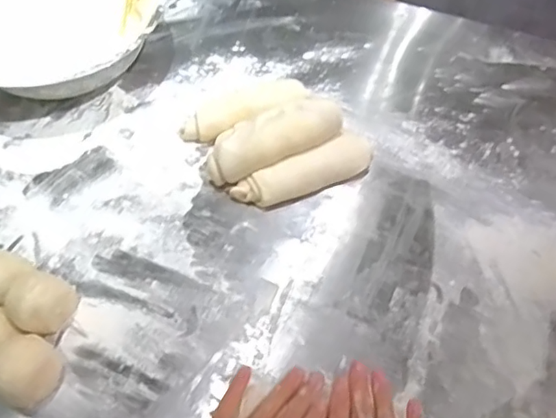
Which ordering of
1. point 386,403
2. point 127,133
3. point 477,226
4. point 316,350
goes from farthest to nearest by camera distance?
point 127,133 → point 477,226 → point 316,350 → point 386,403

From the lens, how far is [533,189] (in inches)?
24.37

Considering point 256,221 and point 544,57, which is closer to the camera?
point 256,221

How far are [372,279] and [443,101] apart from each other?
0.909 feet

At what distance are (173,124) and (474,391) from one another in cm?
45.0

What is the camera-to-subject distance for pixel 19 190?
0.636m

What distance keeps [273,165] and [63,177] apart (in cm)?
24.9

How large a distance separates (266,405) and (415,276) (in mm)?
205

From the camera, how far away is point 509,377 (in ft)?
1.653

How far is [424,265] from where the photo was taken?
56.7cm

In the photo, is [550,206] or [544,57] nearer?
[550,206]

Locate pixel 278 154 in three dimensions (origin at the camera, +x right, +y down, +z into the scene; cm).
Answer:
(0.2, -6.0, 59.3)

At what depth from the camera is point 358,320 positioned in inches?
21.27

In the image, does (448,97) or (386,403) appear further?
(448,97)

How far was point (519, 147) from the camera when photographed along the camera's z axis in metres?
0.653

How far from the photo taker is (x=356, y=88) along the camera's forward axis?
0.716m

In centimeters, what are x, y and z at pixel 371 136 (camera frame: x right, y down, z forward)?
(11.7, -8.9, 65.7)

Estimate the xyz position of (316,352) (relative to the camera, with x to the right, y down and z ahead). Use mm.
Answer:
(38, 135, 524)

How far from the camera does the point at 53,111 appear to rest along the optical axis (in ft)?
2.277

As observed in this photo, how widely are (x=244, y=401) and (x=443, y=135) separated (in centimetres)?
39.6

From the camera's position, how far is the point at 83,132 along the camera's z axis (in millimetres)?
681

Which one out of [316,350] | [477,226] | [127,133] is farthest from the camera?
[127,133]

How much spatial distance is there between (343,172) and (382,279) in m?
0.131
